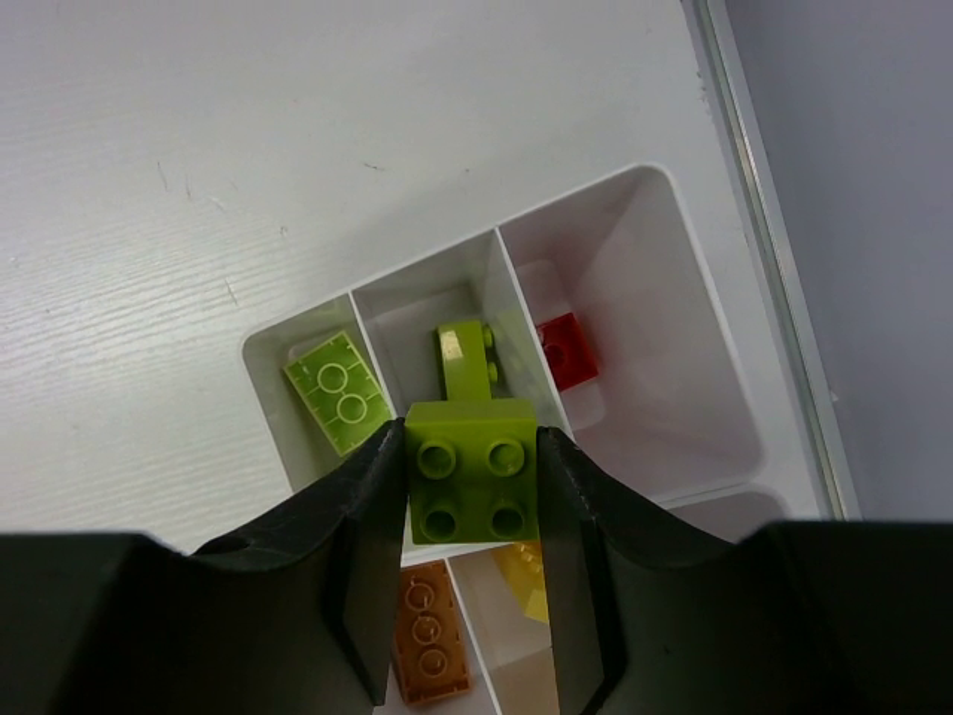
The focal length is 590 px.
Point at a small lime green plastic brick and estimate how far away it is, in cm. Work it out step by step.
Position in the image: (471, 450)
Edge pixels: (469, 401), (473, 541)
Size in the image = √((473 - 469)² + (541 - 401)²) = 140 px
Real size ≈ 3.4 cm
Distance from the camera = focal length × real size / size in the image = 590 × 3.4 / 140 = 14.3 cm
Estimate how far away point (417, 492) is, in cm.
13.9
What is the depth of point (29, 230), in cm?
27.1
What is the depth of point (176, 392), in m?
0.277
